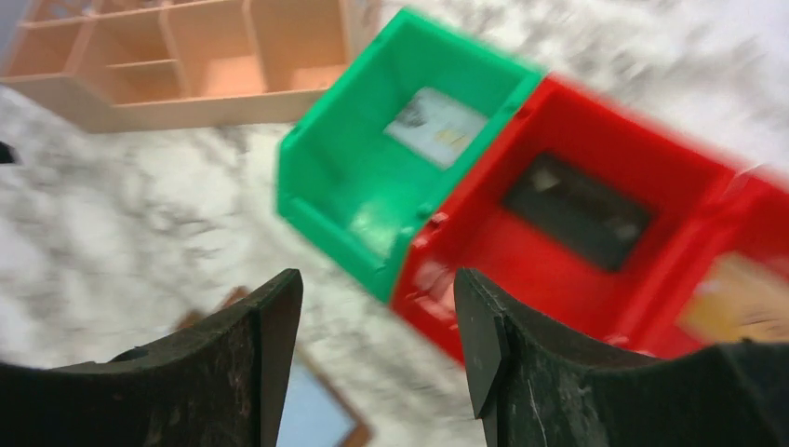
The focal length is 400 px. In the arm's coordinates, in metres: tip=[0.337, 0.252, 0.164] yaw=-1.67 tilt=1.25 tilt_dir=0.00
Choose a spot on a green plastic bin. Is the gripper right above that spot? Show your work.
Green plastic bin: at (370, 172)
Going straight down, the gripper lands at: (434, 316)
Error right in the image ≈ -0.057 m
Error up in the image ≈ 0.127 m
Image right, in the arm's axes = (cos(yaw), sin(yaw)) = (cos(-1.67), sin(-1.67)) = (-0.099, -0.995)
Image up, in the arm's axes = (-sin(yaw), cos(yaw)) = (0.995, -0.099)
Move = error right × image right + error up × image up = -0.057 × (-0.099, -0.995) + 0.127 × (0.995, -0.099) = (0.132, 0.044) m
New position = tip + move = (0.337, 0.252) + (0.132, 0.044) = (0.469, 0.296) m
Distance to move = √(0.132² + 0.044²) = 0.139 m
Lined up (within 0.02 m)? 0.139 ≥ 0.02, so no
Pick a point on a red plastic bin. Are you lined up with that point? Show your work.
Red plastic bin: at (524, 258)
Going straight down, the gripper lands at: (434, 316)
Error right in the image ≈ 0.060 m
Error up in the image ≈ 0.044 m
Image right, in the arm's axes = (cos(yaw), sin(yaw)) = (cos(-1.67), sin(-1.67)) = (-0.099, -0.995)
Image up, in the arm's axes = (-sin(yaw), cos(yaw)) = (0.995, -0.099)
Move = error right × image right + error up × image up = 0.060 × (-0.099, -0.995) + 0.044 × (0.995, -0.099) = (0.038, -0.064) m
New position = tip + move = (0.337, 0.252) + (0.038, -0.064) = (0.375, 0.188) m
Distance to move = √(0.038² + (-0.064)²) = 0.074 m
Lined up (within 0.02 m)? 0.074 ≥ 0.02, so no
